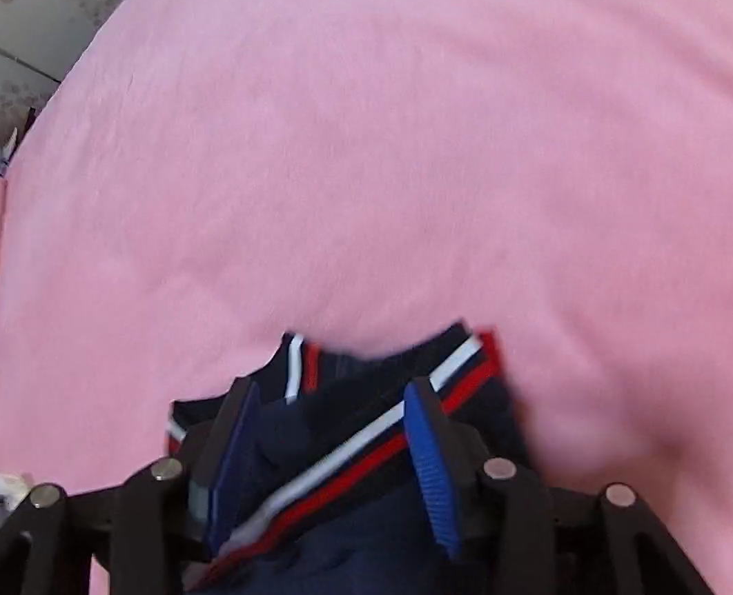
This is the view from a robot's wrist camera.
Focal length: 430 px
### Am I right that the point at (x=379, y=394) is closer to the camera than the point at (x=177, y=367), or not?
Yes.

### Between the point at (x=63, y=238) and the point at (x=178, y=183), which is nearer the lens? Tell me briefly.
Should be the point at (x=178, y=183).

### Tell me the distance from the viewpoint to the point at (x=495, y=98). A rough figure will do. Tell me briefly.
Depth: 24cm.

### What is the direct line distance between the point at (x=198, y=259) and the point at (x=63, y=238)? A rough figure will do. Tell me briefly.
Estimated: 41cm.

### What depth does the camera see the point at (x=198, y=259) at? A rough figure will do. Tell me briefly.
That's 35cm.

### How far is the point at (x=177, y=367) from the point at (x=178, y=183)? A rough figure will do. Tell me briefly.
approx 19cm

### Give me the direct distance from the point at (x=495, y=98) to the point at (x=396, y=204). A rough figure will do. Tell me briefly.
About 9cm, straight-line.

